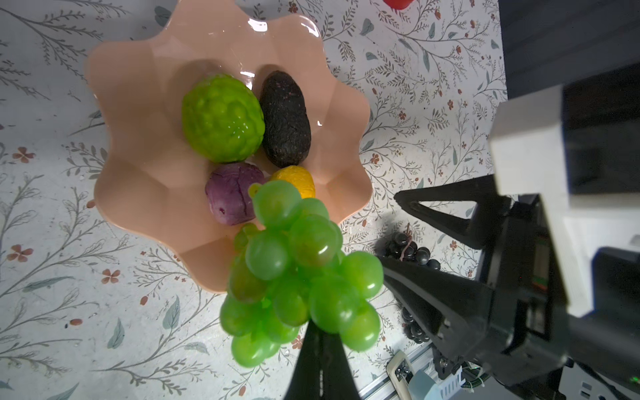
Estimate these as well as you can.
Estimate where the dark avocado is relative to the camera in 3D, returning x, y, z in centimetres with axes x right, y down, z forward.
(-3.2, -6.5, 22.3)
